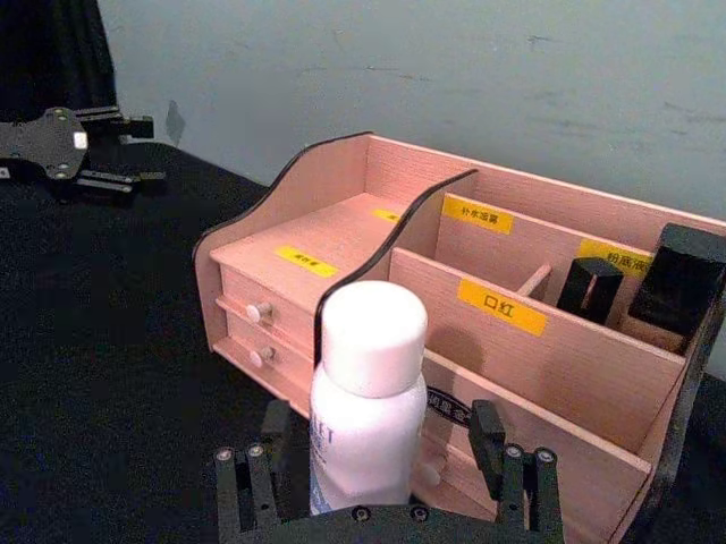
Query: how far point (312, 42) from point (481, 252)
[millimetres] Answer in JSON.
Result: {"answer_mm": 355}
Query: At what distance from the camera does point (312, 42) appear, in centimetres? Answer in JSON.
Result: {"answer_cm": 51.5}
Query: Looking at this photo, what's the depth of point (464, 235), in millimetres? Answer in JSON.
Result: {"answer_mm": 312}
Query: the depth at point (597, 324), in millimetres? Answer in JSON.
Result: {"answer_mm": 220}
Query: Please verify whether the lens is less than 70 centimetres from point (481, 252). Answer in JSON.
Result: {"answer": true}
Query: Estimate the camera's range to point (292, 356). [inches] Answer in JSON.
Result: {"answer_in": 11.8}
